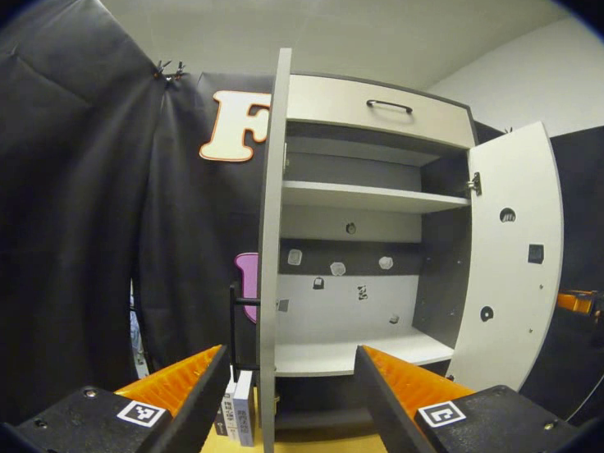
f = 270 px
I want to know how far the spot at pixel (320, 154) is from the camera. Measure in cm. Its depth is about 75.6cm.
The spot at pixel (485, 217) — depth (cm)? Approximately 48.3cm.
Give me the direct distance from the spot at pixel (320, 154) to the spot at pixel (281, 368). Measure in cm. My estimate is 65.5cm.
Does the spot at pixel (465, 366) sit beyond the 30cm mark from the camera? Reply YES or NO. YES
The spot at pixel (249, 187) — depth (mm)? Maybe 818mm.
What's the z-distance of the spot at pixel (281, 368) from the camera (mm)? Somewhere near 491mm.
